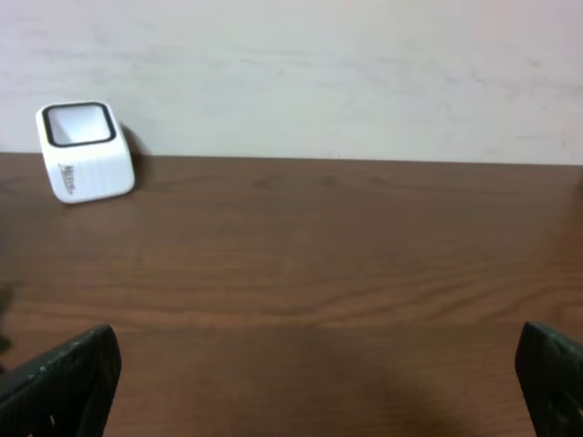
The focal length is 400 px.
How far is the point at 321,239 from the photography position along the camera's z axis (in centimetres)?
42.5

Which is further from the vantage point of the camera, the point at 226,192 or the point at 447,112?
the point at 447,112

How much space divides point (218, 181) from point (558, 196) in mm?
479

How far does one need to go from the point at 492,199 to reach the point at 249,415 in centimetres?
43.2

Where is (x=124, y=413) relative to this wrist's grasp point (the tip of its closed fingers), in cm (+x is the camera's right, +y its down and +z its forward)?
(-11.0, 8.8, 15.8)

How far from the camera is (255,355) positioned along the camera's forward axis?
0.293 metres

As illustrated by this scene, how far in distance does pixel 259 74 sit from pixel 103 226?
0.286 m

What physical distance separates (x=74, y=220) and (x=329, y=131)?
0.359m

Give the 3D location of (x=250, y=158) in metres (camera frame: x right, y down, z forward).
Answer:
(-0.061, -0.092, 0.609)

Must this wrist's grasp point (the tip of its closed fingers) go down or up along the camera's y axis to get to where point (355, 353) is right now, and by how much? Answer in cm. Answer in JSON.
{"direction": "down", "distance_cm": 6.8}

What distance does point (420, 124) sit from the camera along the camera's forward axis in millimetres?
597

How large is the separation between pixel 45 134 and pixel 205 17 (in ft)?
0.792

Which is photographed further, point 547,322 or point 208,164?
point 208,164

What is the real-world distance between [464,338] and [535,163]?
46.7 cm

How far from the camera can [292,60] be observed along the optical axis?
1.783 ft

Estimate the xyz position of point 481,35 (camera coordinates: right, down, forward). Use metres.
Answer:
(0.268, -0.257, 0.535)

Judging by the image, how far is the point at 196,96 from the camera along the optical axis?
1.849 ft

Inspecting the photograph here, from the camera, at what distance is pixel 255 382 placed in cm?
27.2

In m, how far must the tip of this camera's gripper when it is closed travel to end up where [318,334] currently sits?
0.224

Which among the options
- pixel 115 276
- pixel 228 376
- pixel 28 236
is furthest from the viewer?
pixel 28 236

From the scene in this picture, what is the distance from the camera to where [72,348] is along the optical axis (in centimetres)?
8.3

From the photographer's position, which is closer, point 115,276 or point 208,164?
point 115,276

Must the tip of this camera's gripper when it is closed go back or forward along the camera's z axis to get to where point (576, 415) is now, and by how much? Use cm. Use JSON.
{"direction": "back", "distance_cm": 1.7}

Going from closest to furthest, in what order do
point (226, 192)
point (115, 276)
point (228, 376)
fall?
point (228, 376)
point (115, 276)
point (226, 192)

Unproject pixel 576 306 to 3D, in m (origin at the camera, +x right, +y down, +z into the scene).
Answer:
(0.261, 0.081, 0.344)

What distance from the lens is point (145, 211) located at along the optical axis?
0.464 metres

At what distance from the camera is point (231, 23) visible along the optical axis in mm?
518
